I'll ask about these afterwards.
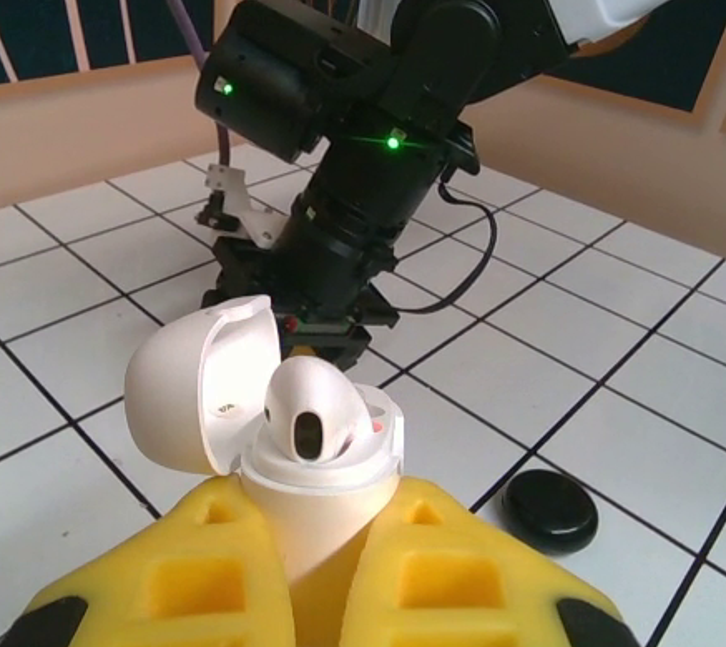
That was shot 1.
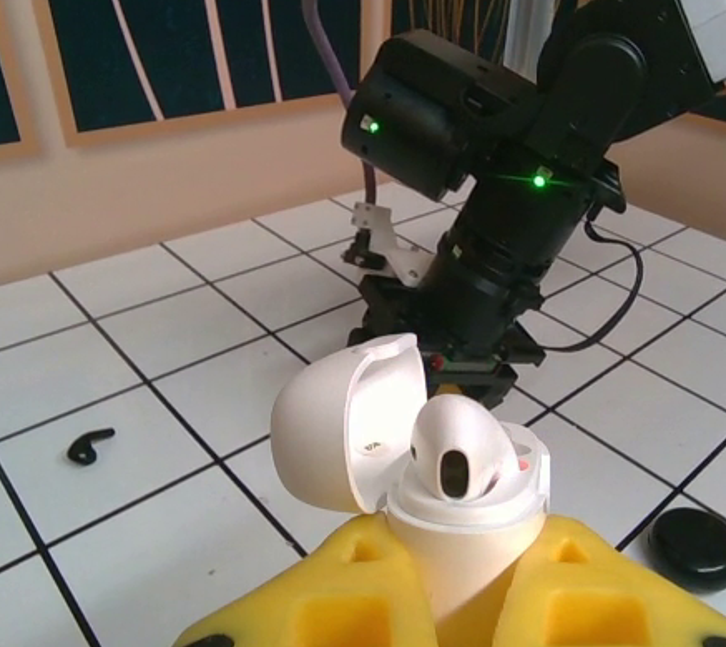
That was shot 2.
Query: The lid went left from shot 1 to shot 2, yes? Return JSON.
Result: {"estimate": "no"}
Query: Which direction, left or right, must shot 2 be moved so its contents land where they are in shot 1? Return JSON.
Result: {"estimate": "left"}
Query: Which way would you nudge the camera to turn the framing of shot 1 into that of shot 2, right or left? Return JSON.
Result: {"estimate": "left"}
